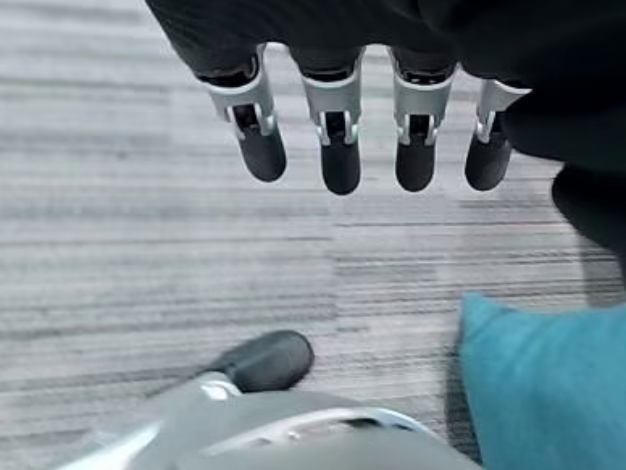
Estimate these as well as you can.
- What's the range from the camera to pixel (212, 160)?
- 618 mm
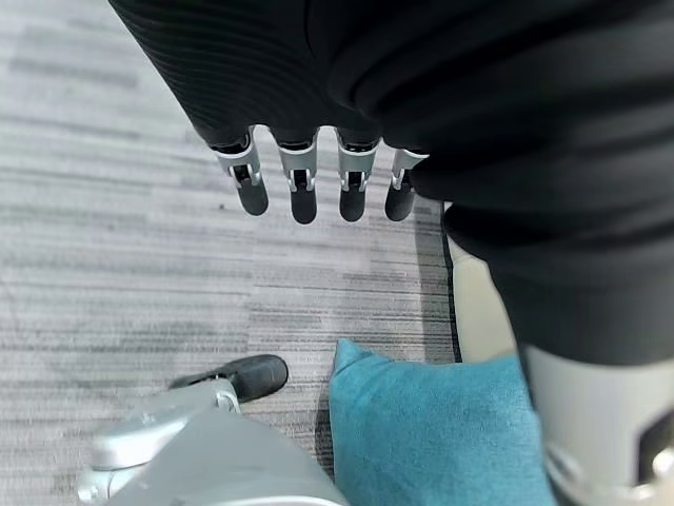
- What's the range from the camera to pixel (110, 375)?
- 487 mm
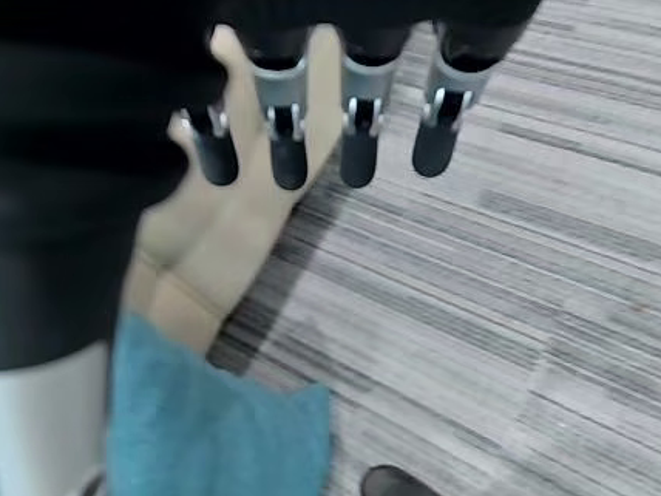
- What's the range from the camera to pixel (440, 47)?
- 115 mm
